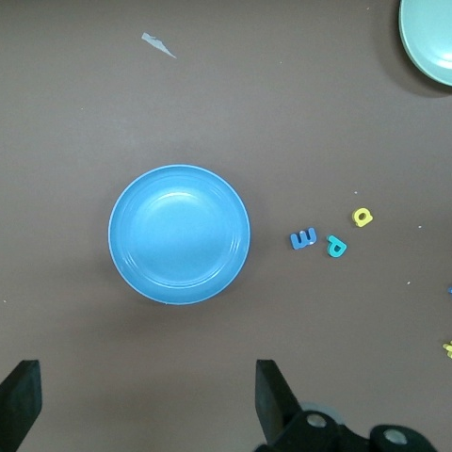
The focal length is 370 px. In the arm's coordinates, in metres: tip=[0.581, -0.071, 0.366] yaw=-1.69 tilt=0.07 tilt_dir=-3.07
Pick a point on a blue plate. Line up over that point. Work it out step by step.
Blue plate: pixel (179, 225)
Where the gripper would land: (162, 234)
Error right in the image: about 0.025 m
Error up in the image: about 0.012 m
Image right, in the arm's axes = (cos(yaw), sin(yaw)) = (cos(-1.69), sin(-1.69)) = (-0.119, -0.993)
Image up, in the arm's axes = (-sin(yaw), cos(yaw)) = (0.993, -0.119)
Move = error right * image right + error up * image up = 0.025 * (-0.119, -0.993) + 0.012 * (0.993, -0.119) = (0.009, -0.026) m
New position = tip + move = (0.581, -0.071) + (0.009, -0.026) = (0.590, -0.097) m
Length of the move = sqrt(0.009^2 + (-0.026)^2) = 0.028 m
Lined up before moving (within 0.02 m)? 0.028 >= 0.02, so no
